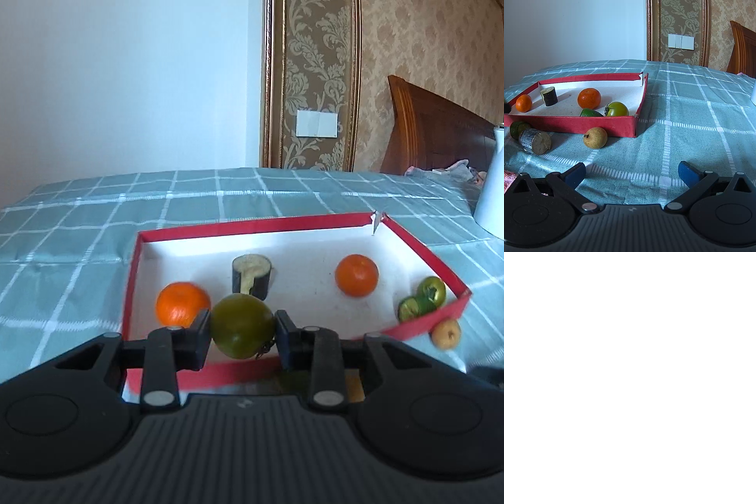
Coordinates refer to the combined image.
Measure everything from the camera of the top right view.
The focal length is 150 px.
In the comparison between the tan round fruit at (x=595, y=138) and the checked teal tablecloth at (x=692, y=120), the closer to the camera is the tan round fruit.
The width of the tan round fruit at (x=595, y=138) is 3.1 centimetres.
